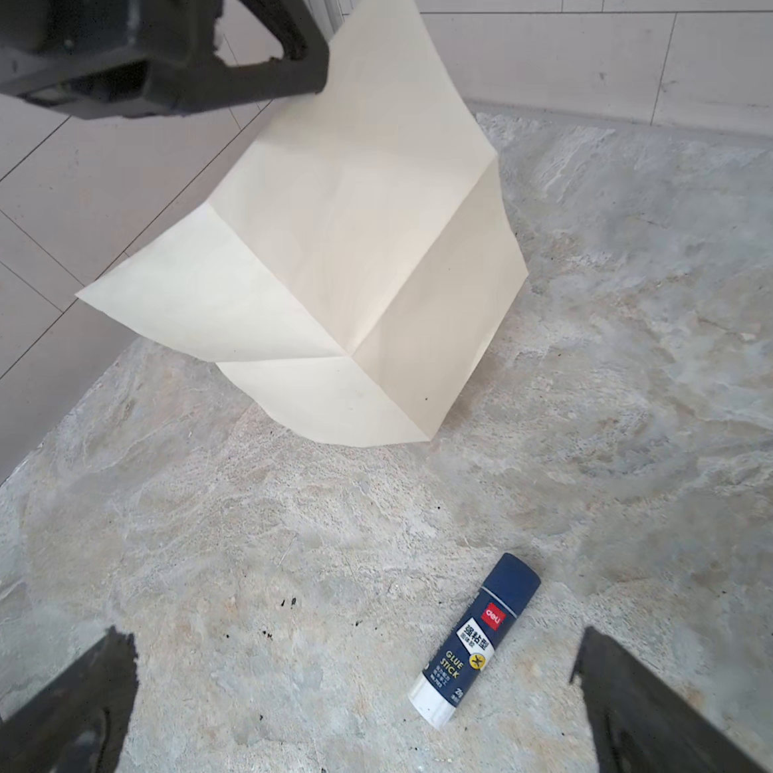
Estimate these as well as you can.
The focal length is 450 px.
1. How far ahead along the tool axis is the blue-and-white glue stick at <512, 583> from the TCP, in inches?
4.9 in ahead.
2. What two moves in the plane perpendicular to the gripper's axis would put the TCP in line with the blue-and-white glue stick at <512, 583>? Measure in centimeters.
It's 9.4 cm to the right and 11.5 cm down in the gripper's frame.
